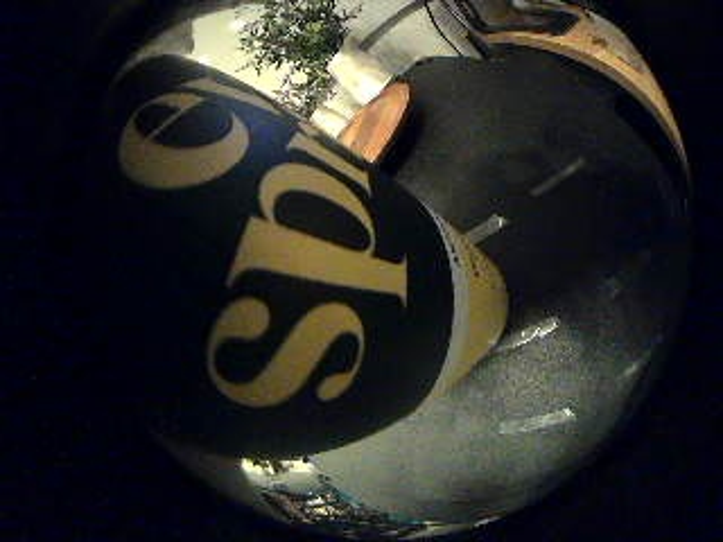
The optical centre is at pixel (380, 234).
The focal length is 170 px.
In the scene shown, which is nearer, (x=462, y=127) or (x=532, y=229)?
(x=532, y=229)

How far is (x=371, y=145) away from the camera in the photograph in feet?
0.685

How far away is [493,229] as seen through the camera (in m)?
0.106

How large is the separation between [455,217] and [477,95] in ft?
0.534

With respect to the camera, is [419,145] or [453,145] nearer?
[453,145]

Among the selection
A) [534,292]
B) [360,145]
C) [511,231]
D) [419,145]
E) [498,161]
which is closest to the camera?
[534,292]

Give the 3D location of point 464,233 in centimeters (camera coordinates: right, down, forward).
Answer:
(6.0, 0.3, 12.2)

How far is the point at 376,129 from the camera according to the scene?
222 millimetres

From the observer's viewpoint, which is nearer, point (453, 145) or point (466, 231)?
point (466, 231)

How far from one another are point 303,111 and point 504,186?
0.429m

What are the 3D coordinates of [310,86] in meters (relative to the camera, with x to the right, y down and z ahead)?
(-0.154, -0.294, 0.264)

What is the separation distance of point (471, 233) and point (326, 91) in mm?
467

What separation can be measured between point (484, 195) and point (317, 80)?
1.244ft

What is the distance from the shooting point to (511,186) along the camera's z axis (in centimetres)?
10.4

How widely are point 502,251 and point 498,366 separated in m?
0.074

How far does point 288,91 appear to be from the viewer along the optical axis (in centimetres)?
27.0

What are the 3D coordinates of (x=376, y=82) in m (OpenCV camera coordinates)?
(-0.018, -0.303, 0.279)

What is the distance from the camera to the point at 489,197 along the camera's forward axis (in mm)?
115

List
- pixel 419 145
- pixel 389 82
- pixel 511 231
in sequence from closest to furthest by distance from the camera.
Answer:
pixel 511 231, pixel 419 145, pixel 389 82

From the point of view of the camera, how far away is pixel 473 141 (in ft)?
0.463

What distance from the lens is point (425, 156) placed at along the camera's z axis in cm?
18.2

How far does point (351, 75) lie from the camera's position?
0.262 metres

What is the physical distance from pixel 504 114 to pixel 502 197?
0.095 m
